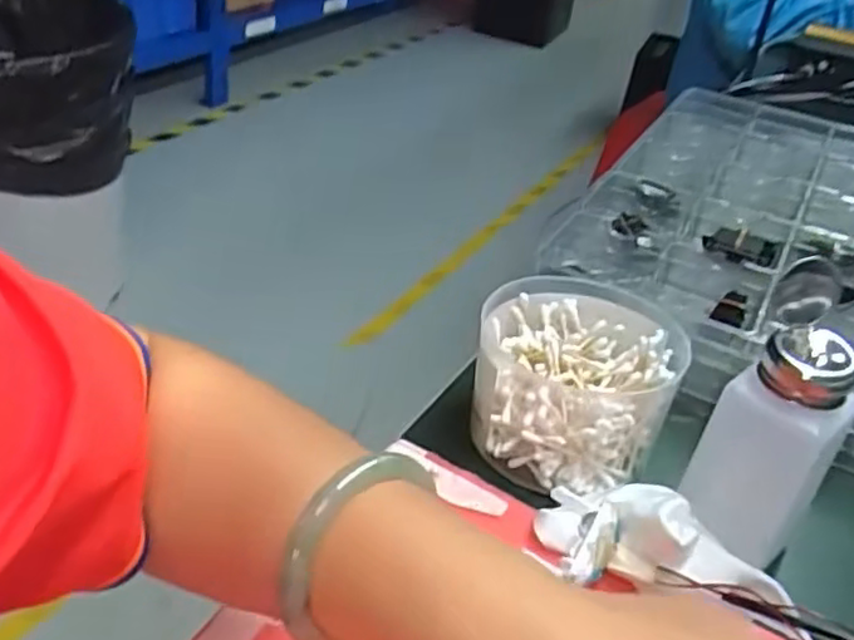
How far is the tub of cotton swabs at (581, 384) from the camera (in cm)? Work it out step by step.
Edge pixels: (474, 366), (689, 366)
Real size: about 12.6 cm
Size in the image = 689 - 474 = 215 px
Focal length: about 800 px
Depth = focal length * real size / size in the image = 800 * 12.6 / 215 = 46.9 cm
